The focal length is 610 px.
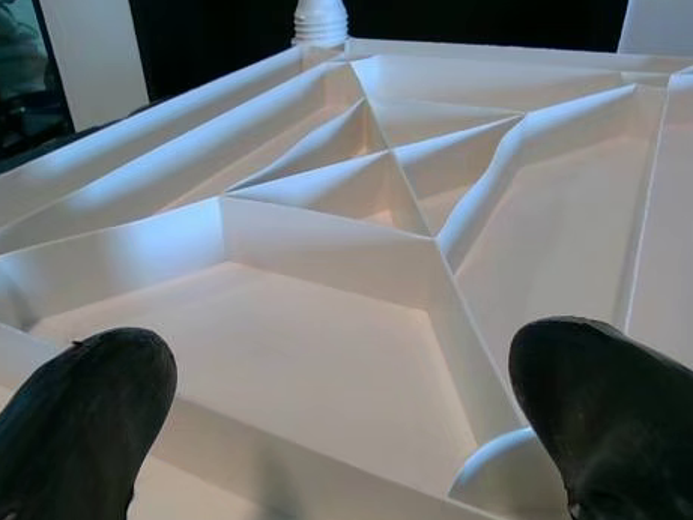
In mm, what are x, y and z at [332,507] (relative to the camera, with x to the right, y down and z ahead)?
(-3, 56, 134)

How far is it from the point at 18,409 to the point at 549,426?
2.95 inches

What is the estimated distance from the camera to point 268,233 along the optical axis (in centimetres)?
23.2

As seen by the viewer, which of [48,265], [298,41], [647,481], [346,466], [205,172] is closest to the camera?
[647,481]

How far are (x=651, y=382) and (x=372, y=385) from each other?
0.350ft

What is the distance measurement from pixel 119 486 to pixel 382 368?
0.380 feet

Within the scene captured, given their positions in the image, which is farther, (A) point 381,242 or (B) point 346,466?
(A) point 381,242

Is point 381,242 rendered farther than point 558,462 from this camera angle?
Yes

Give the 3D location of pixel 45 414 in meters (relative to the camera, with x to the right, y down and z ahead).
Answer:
(-0.035, 0.018, 0.067)

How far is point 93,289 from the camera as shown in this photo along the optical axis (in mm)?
219

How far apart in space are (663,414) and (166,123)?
1.005 feet

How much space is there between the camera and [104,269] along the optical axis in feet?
0.72

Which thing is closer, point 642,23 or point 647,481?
point 647,481

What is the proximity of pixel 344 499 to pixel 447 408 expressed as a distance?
47 mm

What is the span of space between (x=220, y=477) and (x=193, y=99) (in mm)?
264

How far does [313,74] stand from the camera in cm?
44.7

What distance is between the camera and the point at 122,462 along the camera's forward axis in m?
0.08

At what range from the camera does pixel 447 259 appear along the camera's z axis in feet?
0.74

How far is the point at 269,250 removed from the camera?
0.23 meters

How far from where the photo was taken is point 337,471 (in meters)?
0.13

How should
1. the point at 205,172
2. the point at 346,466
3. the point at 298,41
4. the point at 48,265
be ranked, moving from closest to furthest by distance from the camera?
the point at 346,466 → the point at 48,265 → the point at 205,172 → the point at 298,41

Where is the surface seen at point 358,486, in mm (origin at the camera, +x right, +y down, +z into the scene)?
(2, 49, 128)

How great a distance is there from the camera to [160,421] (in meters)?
0.09
